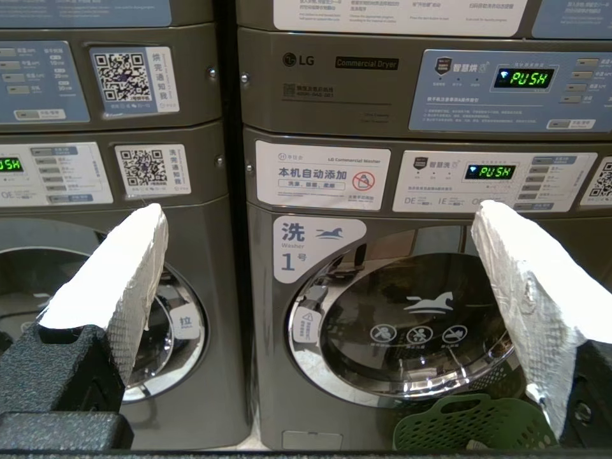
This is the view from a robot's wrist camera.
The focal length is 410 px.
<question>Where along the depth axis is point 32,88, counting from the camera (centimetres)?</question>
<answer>51.9 centimetres</answer>
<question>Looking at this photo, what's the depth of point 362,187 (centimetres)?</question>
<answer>63.0 centimetres</answer>
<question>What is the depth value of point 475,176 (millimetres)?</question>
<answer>619 millimetres</answer>
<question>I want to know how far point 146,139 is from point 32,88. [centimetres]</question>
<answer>15.1 centimetres</answer>
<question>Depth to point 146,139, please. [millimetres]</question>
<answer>589 millimetres</answer>
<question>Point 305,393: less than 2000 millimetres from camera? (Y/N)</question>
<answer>Y</answer>
